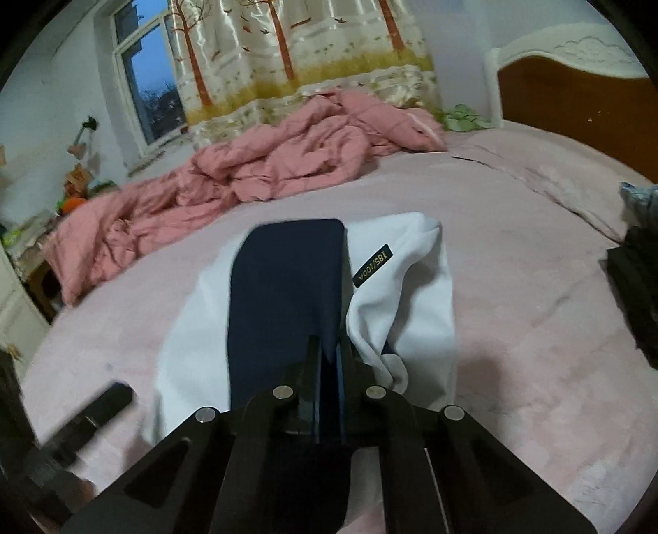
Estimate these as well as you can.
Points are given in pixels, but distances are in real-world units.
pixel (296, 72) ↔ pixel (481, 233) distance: 1.08 m
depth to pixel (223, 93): 0.90 m
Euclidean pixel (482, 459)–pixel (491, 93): 1.47 m
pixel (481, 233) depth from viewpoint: 0.32 m
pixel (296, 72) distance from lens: 0.86 m
